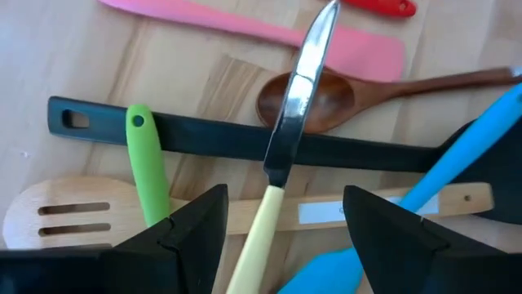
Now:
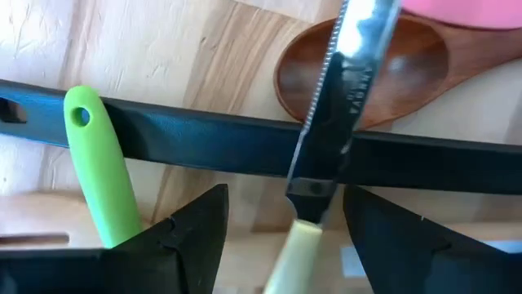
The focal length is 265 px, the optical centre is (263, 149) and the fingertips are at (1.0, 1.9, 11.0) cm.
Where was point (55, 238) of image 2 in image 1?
[98, 206]
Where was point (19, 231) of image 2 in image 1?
[70, 201]
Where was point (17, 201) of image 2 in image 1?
[71, 180]
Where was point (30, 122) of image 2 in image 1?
[92, 127]
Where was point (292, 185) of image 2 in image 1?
[267, 161]
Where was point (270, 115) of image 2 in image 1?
[252, 125]
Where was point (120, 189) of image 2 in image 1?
[157, 171]
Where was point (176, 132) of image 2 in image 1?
[197, 133]
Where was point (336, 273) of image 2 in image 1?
[293, 221]
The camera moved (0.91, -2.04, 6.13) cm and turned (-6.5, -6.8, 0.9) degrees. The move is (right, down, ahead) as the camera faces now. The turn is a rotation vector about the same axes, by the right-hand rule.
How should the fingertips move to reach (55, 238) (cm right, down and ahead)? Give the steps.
Match in image 1: (98, 206)
Lens distortion: small
Corrected for the turn = (98, 206) rotated by (6.5, 6.8, -0.9) degrees = (142, 175)
Parallax in x = 142 - 55 = 87 px
Pixels from centre = 142 - 263 = -121 px
Depth = (focal length · move right - pixels from centre · move ahead) / parallax = (265 · 0.91 - (-121) · 6.13) / 87 = (241.15 - (-741.73)) / 87 = 982.88 / 87 = 11.3 cm
Right of the camera ≈ -9.0 cm
Down from the camera ≈ 3.9 cm
From the fingertips = (right, down, depth) - fingertips = (-9.0, 3.9, 11.3) - (1.0, 1.9, 11.0) = (-10.0, 2.0, 0.3) cm
Would closing now pinch that exact spot? no
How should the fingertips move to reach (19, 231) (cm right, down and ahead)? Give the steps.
Match in image 1: (70, 201)
Lens distortion: small
Corrected for the turn = (70, 201) rotated by (6.5, 6.8, -0.9) degrees = (117, 170)
Parallax in x = 117 - 19 = 98 px
Pixels from centre = 117 - 263 = -146 px
Depth = (focal length · move right - pixels from centre · move ahead) / parallax = (265 · 0.91 - (-146) · 6.13) / 98 = (241.15 - (-894.98)) / 98 = 1136.13 / 98 = 11.6 cm
Right of the camera = (x - centre x) · depth / focal length = (19 - 263) · 11.6 / 265 = -10.7 cm
Down from the camera = (y - centre y) · depth / focal length = (231 - 149) · 11.6 / 265 = 3.6 cm
From the fingertips = (right, down, depth) - fingertips = (-10.7, 3.6, 11.6) - (1.0, 1.9, 11.0) = (-11.7, 1.7, 0.6) cm
Would closing now pinch that exact spot? no
